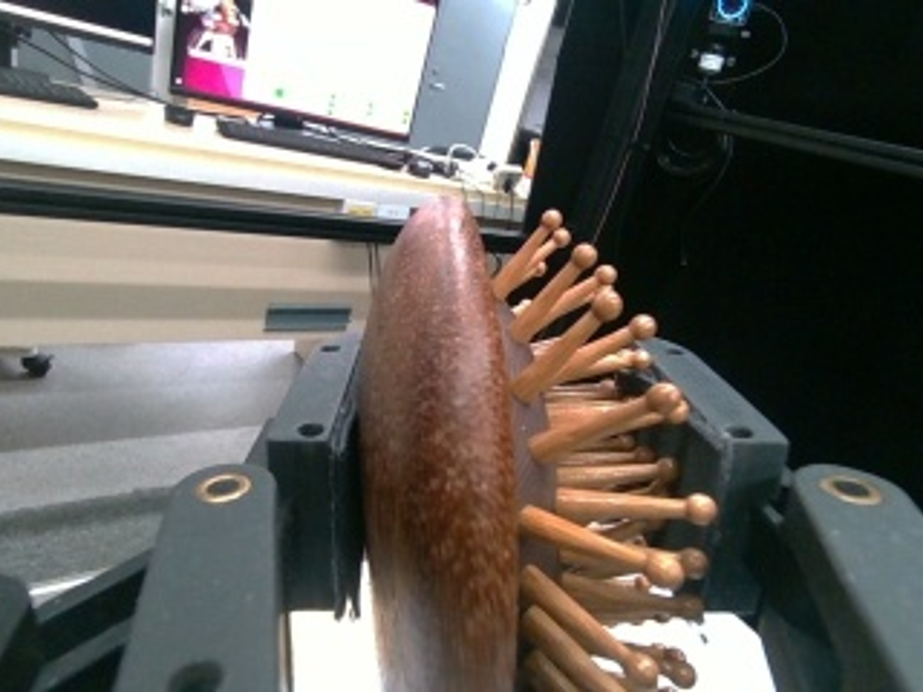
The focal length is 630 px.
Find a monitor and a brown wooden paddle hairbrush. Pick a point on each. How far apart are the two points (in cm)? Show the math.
Monitor: at (310, 61), depth ≈ 150.7 cm
Brown wooden paddle hairbrush: at (477, 531), depth ≈ 6.5 cm
Gap across the image ≈ 76.5 cm
Depth gap = 150.7 − 6.5 = 144.2 cm
Distance = √(gap across the image² + depth gap²) = √(76.5² + 144.2²) = 163.2 cm
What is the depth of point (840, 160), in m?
1.02
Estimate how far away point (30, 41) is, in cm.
136.8
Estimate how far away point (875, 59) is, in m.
1.03
